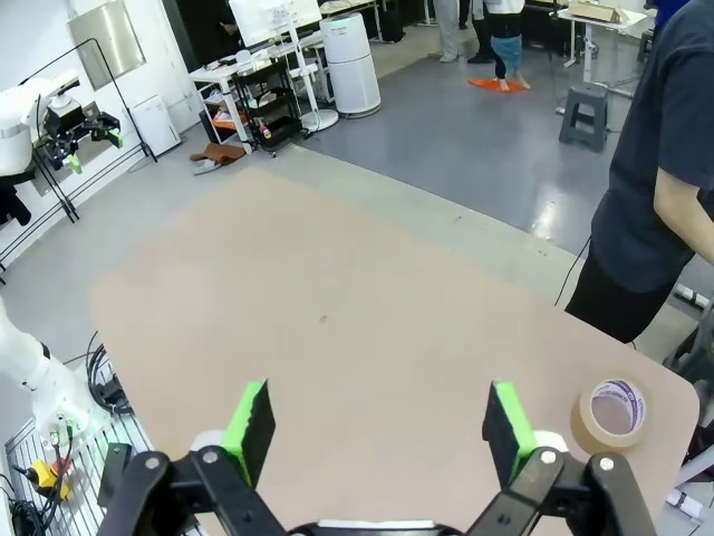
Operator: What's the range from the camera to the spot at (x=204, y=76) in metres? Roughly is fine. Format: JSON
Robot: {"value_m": 2.8}
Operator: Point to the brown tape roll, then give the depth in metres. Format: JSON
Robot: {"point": [609, 415], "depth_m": 0.4}
